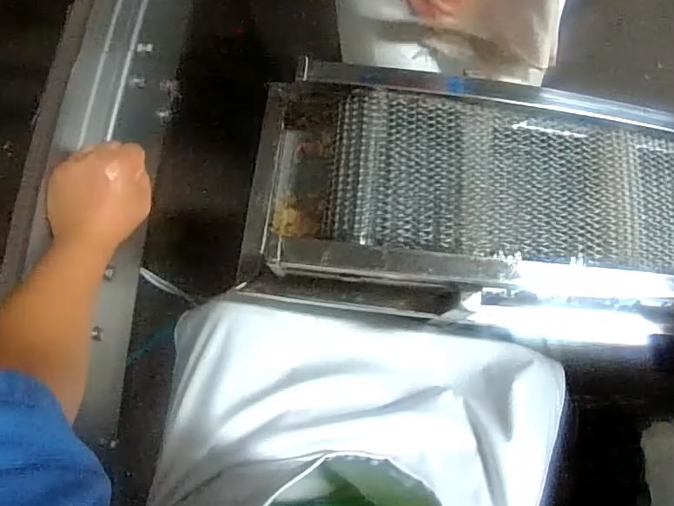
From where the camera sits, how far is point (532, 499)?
518mm

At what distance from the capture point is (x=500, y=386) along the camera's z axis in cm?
59.9

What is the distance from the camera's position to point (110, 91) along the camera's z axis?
463 mm

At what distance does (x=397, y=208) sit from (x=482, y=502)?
0.32 metres

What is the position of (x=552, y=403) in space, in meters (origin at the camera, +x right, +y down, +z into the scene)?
(0.274, 0.189, 0.613)

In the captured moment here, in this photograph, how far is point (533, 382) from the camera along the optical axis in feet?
2.01

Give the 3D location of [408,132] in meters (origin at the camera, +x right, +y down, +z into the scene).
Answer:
(0.073, -0.117, 0.516)

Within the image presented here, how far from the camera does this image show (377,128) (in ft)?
1.70

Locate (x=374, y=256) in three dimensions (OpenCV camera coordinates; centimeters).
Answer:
(3.4, 0.4, 49.1)

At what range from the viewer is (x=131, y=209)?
436 mm

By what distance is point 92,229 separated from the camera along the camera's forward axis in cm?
39.4

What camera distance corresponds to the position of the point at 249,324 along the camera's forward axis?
625mm

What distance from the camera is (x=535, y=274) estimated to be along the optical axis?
0.49 metres
